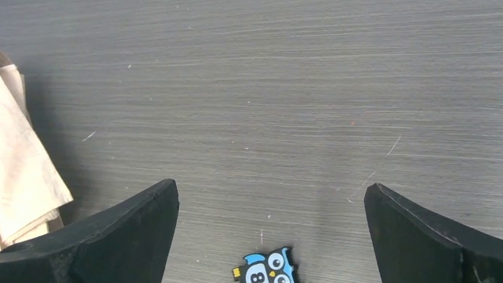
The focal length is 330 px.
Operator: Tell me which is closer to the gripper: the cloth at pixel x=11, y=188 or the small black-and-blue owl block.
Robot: The closer one is the small black-and-blue owl block.
